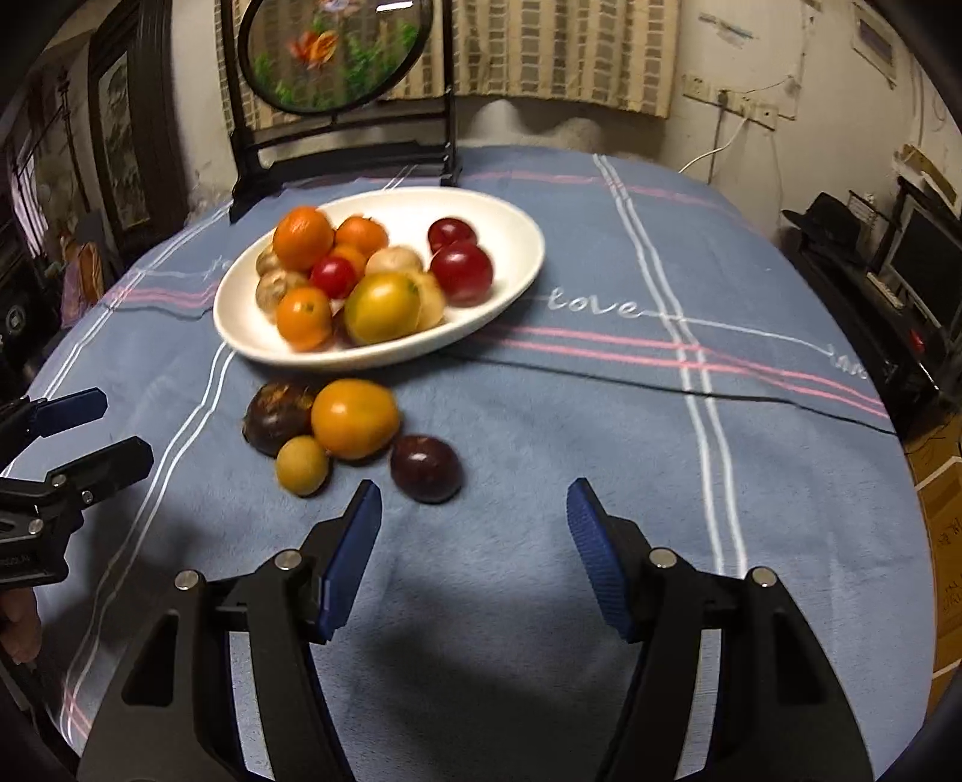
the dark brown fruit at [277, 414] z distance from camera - 16.3 cm
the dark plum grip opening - 3.1 cm
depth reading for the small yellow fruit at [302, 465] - 14.9 cm
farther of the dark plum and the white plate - The white plate
